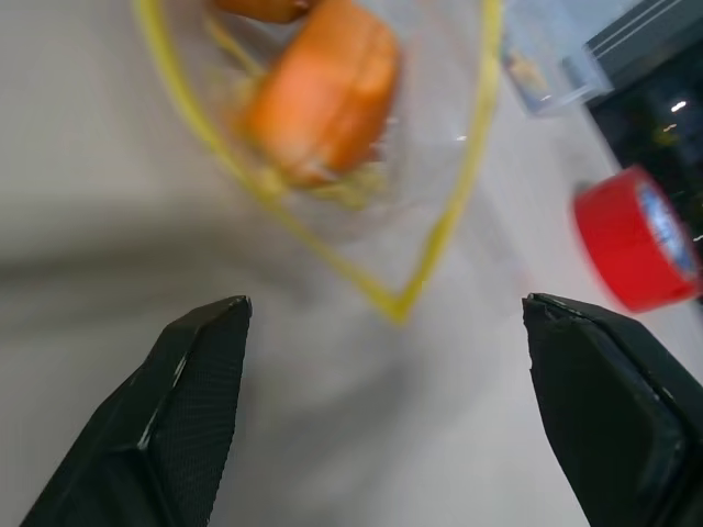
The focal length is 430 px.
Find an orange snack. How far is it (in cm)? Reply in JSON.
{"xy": [315, 115], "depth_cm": 12.8}
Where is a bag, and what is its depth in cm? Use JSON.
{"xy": [377, 208], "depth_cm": 16.5}
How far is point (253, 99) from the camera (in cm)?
12.7
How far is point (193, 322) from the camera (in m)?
0.077
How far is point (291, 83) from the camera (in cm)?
12.6
